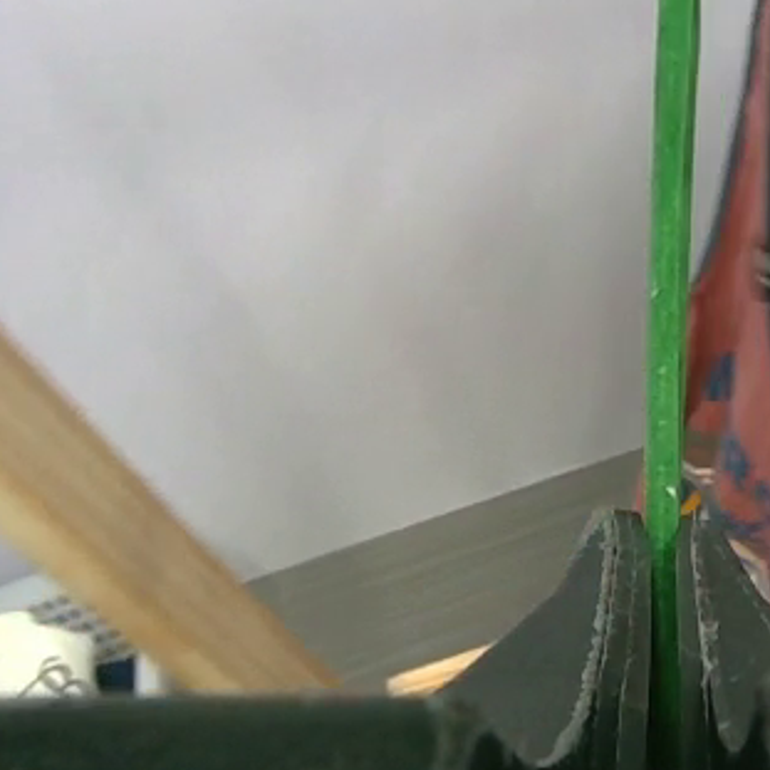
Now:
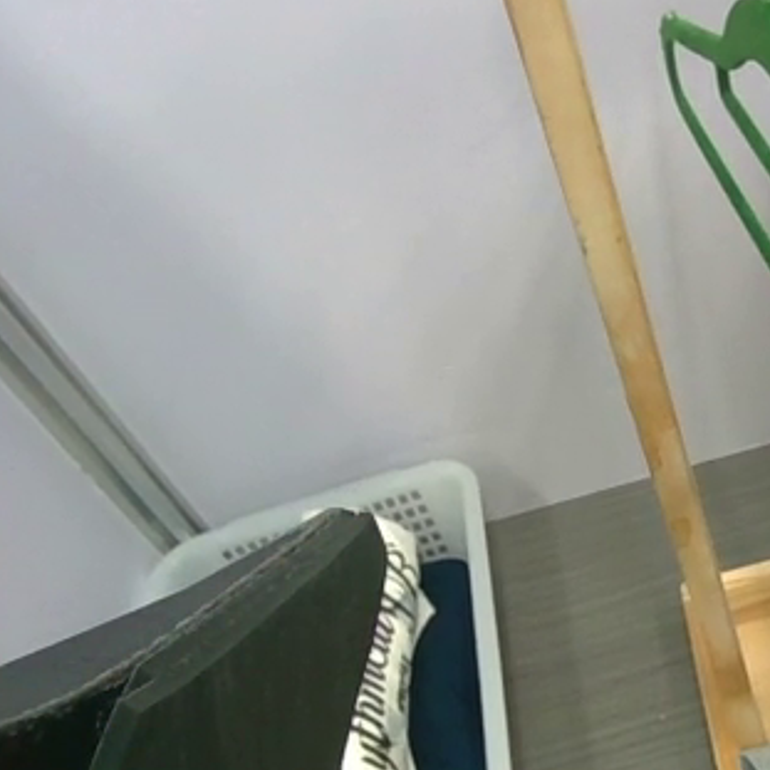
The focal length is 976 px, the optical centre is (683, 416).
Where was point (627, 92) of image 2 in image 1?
[250, 148]
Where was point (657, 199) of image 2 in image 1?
[318, 259]
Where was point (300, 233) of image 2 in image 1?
out of view
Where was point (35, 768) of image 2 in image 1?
on the gripper
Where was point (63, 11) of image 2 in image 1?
out of view
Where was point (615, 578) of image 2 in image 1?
[336, 659]
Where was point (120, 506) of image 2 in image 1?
out of view
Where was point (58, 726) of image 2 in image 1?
on the gripper
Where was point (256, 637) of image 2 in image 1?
on the gripper
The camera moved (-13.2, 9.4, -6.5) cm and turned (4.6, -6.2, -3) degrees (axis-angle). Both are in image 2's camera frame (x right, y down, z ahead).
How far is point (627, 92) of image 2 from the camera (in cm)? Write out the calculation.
Same point in image 1: (250, 148)
Lens distortion: small
Corrected for the turn = (250, 148) rotated by (-4.6, 6.2, 3) degrees = (389, 221)
Parallax in x = 389 - 627 = -238 px
Pixels from centre = 389 - 683 = -294 px
Depth = (focal length × move right - pixels from centre × move ahead) / parallax = (976 × (-13.2) - (-294) × (-6.5)) / (-238) = (-12883.2 - 1911) / (-238) = -14794.2 / (-238) = 62.2 cm
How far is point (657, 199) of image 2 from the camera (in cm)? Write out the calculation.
Same point in image 1: (318, 259)
Lens distortion: small
Corrected for the turn = (318, 259) rotated by (-4.6, 6.2, 3) degrees = (443, 327)
Parallax in x = 443 - 657 = -214 px
Pixels from centre = 443 - 683 = -240 px
Depth = (focal length × move right - pixels from centre × move ahead) / parallax = (976 × (-13.2) - (-240) × (-6.5)) / (-214) = (-12883.2 - 1560) / (-214) = -14443.2 / (-214) = 67.5 cm
